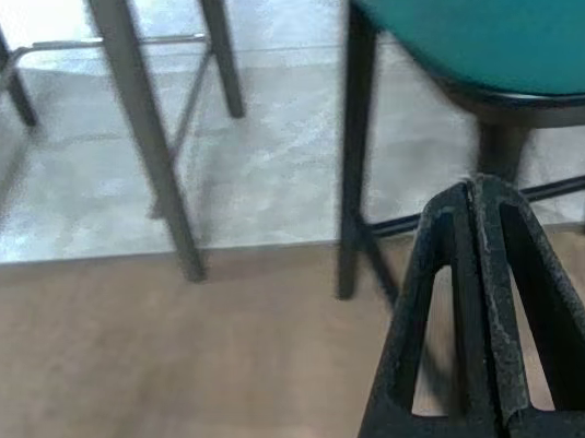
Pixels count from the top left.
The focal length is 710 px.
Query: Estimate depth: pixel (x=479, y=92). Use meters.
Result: 0.4 metres
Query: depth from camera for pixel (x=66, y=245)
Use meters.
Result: 1.2 metres
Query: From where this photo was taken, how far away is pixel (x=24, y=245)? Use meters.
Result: 1.2 metres
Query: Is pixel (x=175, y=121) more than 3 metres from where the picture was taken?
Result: no
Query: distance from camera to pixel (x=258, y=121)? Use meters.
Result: 1.4 metres
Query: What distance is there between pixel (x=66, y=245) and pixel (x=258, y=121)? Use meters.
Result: 0.4 metres
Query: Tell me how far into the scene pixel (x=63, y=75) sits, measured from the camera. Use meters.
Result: 1.5 metres
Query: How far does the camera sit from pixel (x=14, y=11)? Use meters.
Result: 1.8 metres
